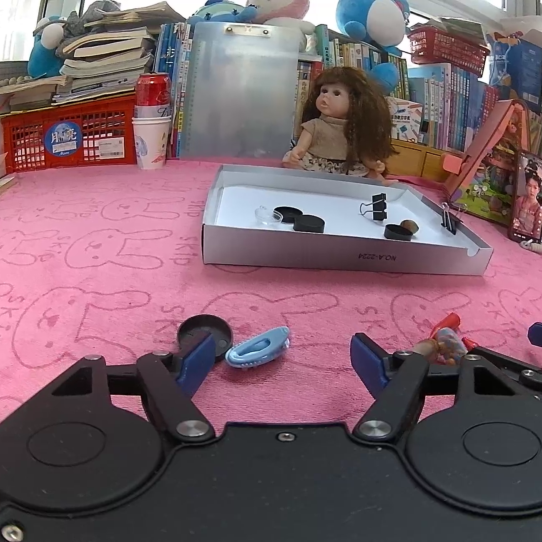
Okay, and how long is the light blue hair clip? Answer in a sentence.

My estimate is 3.7 cm.

What's the range from the camera to the light blue hair clip? Tell me briefly.

Somewhere near 17.2 cm.

Tell me how far into the scene the pink table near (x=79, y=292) sits, measured from the camera. Answer in a sentence.

It's about 20.1 cm away.

